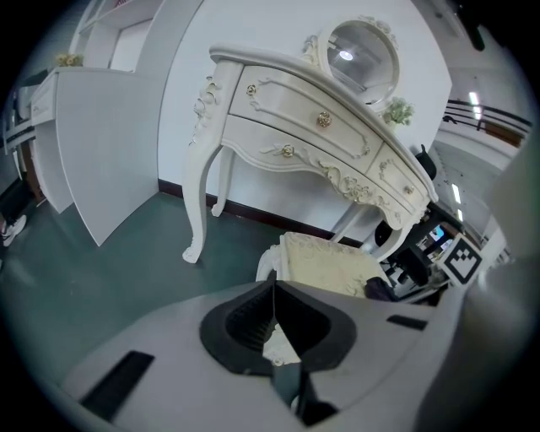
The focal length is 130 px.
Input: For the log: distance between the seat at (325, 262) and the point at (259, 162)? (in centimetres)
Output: 26.5 cm or so.
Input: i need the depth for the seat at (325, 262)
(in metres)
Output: That's 0.241 m.
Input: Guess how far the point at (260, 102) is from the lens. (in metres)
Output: Its depth is about 0.206 m.
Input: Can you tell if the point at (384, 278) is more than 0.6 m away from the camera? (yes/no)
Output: no
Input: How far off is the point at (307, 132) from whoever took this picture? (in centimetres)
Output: About 25.0 cm from the camera.
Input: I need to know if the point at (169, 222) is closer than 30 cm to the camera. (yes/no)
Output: no
